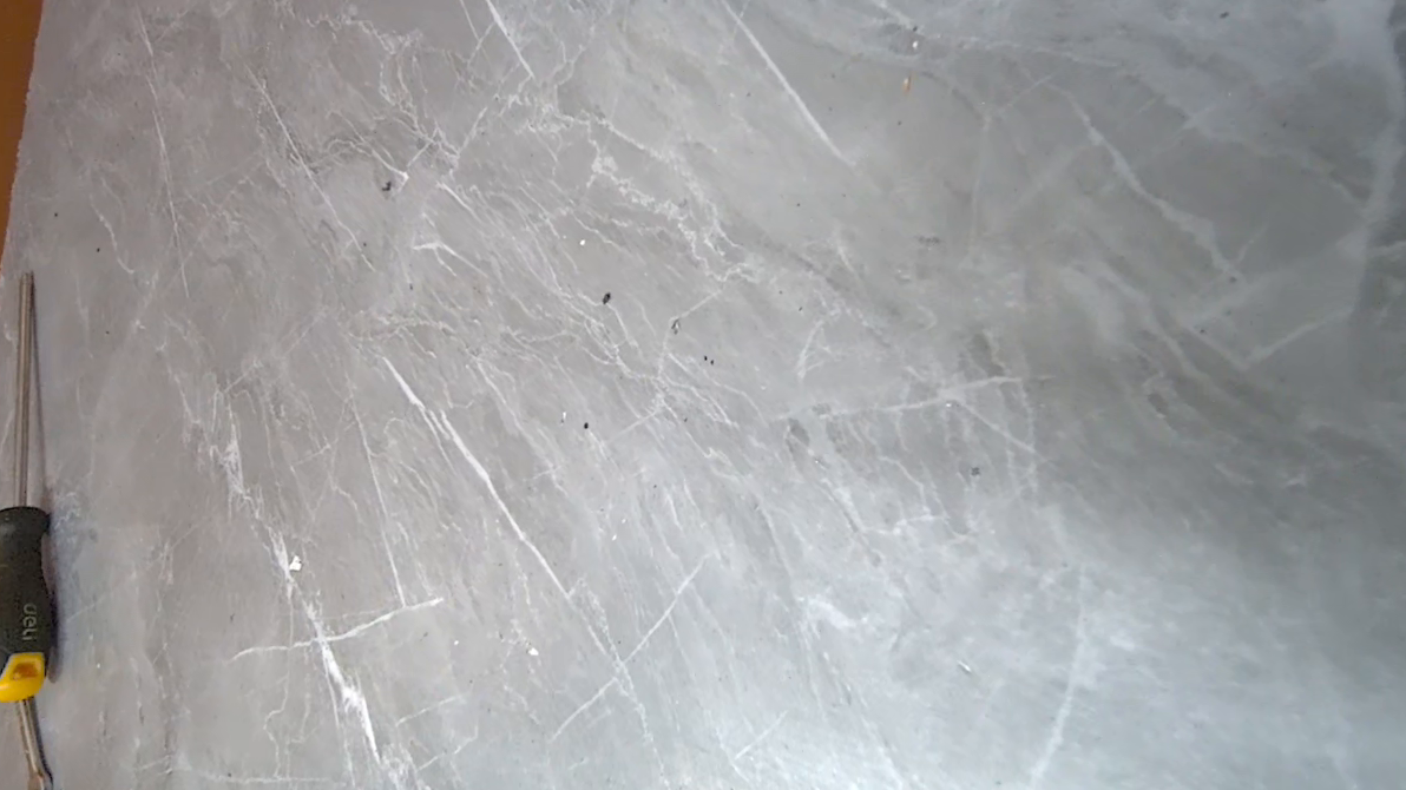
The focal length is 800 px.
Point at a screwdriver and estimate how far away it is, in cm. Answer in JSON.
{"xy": [23, 613], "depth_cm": 42.5}
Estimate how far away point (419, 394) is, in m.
0.293
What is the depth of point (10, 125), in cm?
55.4
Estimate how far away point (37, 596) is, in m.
0.432
